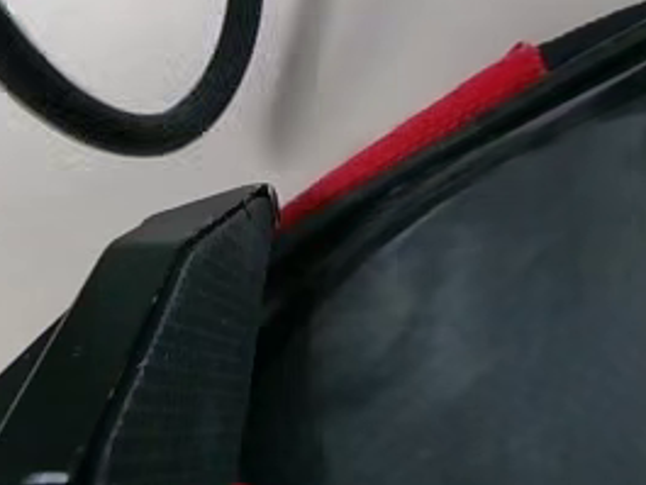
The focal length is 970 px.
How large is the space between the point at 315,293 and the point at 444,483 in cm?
2.3

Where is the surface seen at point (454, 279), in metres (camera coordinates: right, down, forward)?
(0.014, 0.004, 0.100)

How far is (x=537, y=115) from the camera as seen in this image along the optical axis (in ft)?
0.341

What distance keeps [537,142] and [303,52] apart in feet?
0.157

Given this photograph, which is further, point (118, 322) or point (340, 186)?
point (340, 186)

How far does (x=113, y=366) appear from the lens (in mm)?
69

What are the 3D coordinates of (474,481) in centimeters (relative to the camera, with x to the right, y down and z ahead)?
(1.5, 2.3, 9.6)

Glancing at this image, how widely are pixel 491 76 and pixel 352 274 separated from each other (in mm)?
28

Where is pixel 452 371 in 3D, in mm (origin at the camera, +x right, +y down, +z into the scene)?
(13, 13, 98)

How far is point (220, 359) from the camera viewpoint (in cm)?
8.4

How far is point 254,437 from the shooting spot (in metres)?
0.100

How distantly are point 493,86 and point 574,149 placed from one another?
0.013 meters

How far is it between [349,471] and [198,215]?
1.14 inches

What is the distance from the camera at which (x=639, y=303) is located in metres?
0.097

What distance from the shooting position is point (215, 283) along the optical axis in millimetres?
84

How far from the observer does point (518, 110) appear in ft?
0.340

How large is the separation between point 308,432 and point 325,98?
5.4cm

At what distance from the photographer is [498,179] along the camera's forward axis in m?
0.102

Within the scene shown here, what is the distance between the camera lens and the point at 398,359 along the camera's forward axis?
9.9cm
